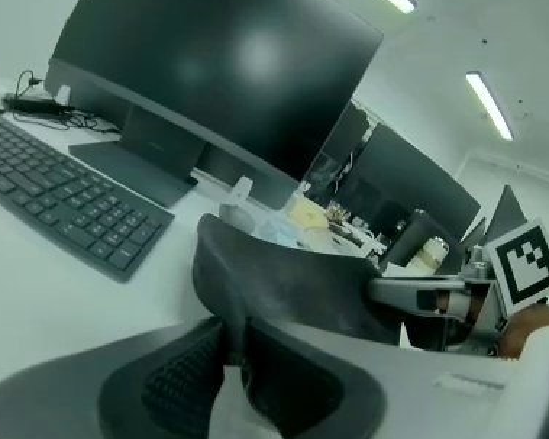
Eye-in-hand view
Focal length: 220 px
- Work out how far point [154, 265] is from the camera's viewpoint. Reply in plain English.
- By my estimate, point [154, 265] is 19.7 cm from the camera.
- I want the one farther from the camera, point [359, 261] or point [407, 70]. Reply in plain English.
- For point [359, 261] versus point [407, 70], the deeper object is point [407, 70].
- which one closer to camera, point [147, 25] or point [215, 410]? Reply in plain English.
- Weighing point [147, 25] against point [215, 410] for camera distance, the nearer is point [215, 410].
- Which is the closer of the two, point [358, 128] or point [300, 134]? Reply in plain English.
- In the depth comparison of point [358, 128] and point [300, 134], the closer one is point [300, 134].
